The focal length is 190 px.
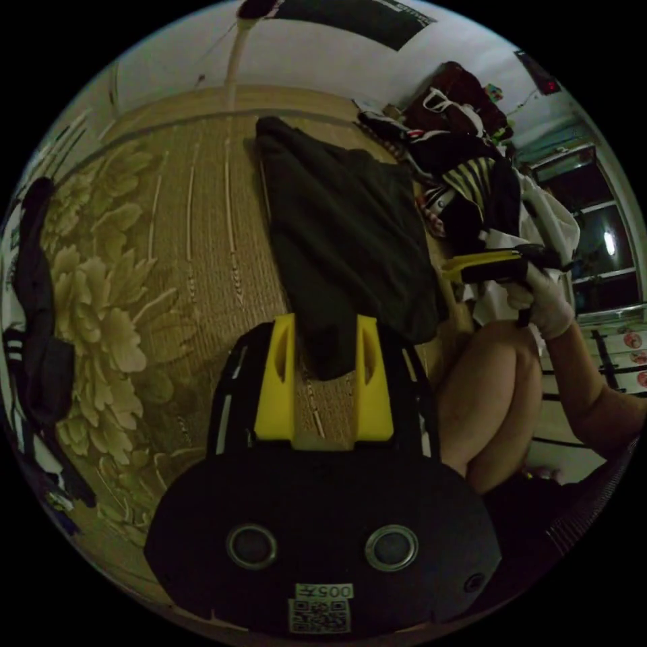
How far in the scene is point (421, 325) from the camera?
28.9 cm

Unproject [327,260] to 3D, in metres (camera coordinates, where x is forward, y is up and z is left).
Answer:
(0.239, 0.091, -0.003)

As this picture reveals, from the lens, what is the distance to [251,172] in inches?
8.76

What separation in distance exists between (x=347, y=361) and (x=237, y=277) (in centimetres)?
17.3

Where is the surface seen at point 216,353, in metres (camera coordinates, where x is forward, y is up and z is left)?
(0.197, -0.027, 0.126)

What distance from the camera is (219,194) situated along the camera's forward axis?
20.5 cm

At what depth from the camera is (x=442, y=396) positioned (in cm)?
31.1

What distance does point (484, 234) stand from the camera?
0.295 m

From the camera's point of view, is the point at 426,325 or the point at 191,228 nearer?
the point at 191,228

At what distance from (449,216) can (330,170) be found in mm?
289

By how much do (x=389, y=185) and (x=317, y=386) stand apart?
36.6 centimetres

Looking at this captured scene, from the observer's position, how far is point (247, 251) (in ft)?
0.718

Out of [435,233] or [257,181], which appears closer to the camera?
[257,181]

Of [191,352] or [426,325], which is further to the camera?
[426,325]

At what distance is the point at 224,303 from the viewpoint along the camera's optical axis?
20.5 cm

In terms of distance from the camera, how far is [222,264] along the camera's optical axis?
20.6cm

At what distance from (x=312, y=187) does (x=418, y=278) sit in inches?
8.74

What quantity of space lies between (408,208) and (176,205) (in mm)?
383

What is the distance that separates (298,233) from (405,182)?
0.263 metres

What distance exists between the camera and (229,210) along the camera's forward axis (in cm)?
21.0

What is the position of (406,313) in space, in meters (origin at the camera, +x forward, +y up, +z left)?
(0.280, 0.026, -0.126)
